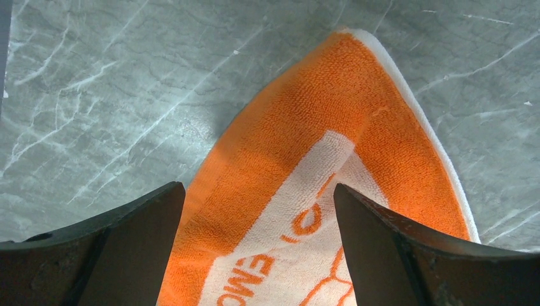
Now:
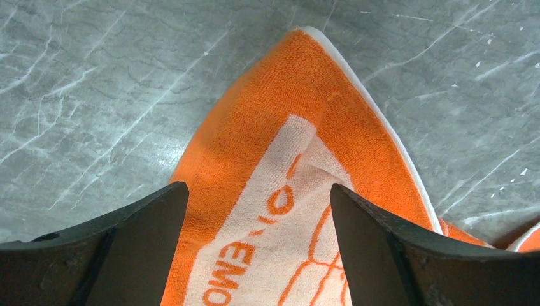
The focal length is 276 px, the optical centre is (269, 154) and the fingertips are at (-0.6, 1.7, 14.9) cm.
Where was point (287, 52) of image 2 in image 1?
[332, 60]
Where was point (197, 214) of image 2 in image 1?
[216, 224]
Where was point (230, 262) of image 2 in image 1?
[247, 271]
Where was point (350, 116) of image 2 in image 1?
[395, 133]
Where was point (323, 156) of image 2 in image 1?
[360, 176]
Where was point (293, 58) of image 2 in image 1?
[338, 68]
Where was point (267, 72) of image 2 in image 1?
[305, 82]
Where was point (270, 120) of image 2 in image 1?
[304, 134]
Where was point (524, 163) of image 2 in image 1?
out of view
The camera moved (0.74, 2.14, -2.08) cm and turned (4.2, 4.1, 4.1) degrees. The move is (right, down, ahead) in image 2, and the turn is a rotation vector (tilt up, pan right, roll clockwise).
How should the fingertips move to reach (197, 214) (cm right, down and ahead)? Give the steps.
In image 1: (216, 224)
Lens distortion: small
With the camera's turn undone = (216, 224) rotated by (-4.2, -4.1, -4.1) degrees = (200, 252)
Shift in y = 252 - 214 = 38 px
Pixels from centre = 252 - 154 = 98 px
Depth = (focal length * move down - pixels from centre * move ahead) / shift = (276 * 2.14 - 98 * (-2.08)) / 38 = (590.64 - (-203.84)) / 38 = 794.48 / 38 = 20.9 cm
Right of the camera = (x - centre x) * depth / focal length = (197 - 269) * 20.9 / 276 = -5.5 cm
Down from the camera = (y - centre y) * depth / focal length = (214 - 154) * 20.9 / 276 = 4.5 cm
From the fingertips = (right, down, depth) - fingertips = (-5.5, 4.5, 20.9) - (-0.6, 1.7, 14.9) = (-4.9, 2.8, 6.0) cm
If I closed now, would that point be between the fingertips? no
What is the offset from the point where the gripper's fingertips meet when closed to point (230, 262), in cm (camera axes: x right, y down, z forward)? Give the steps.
In image 1: (247, 271)
Lens distortion: small
With the camera's turn undone = (247, 271) rotated by (-4.2, -4.1, -4.1) degrees = (235, 299)
Shift in y = 299 - 262 = 37 px
Pixels from centre = 299 - 154 = 145 px
Depth = (focal length * move down - pixels from centre * move ahead) / shift = (276 * 2.14 - 145 * (-2.08)) / 37 = (590.64 - (-301.6)) / 37 = 892.24 / 37 = 24.1 cm
Right of the camera = (x - centre x) * depth / focal length = (230 - 269) * 24.1 / 276 = -3.4 cm
Down from the camera = (y - centre y) * depth / focal length = (262 - 154) * 24.1 / 276 = 9.4 cm
From the fingertips = (right, down, depth) - fingertips = (-3.4, 9.4, 24.1) - (-0.6, 1.7, 14.9) = (-2.8, 7.7, 9.2) cm
If I closed now, would that point be between the fingertips? no
